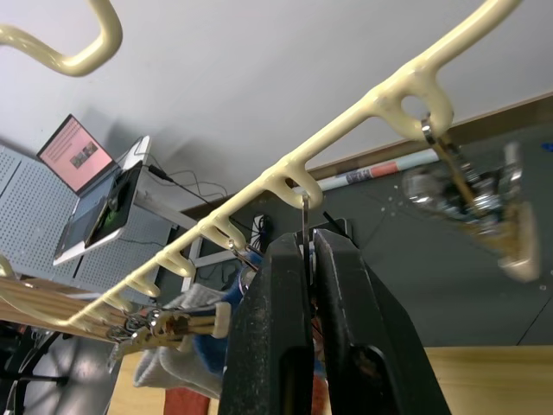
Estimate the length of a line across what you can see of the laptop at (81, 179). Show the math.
Real size ≈ 41.7 cm
Opposite edges: (71, 115), (91, 233)
Size in the image = √((91 − 71)² + (233 − 115)²) = 120 px
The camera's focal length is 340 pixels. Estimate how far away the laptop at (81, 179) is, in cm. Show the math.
Distance = focal length × real size ÷ size in the image = 340 × 41.7 ÷ 120 = 118.2 cm
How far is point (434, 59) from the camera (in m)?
0.09
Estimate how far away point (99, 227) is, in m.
1.08
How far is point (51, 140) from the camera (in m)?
1.24
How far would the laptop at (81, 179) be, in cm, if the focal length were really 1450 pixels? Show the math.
Distance = focal length × real size ÷ size in the image = 1450 × 41.7 ÷ 120 = 503.9 cm
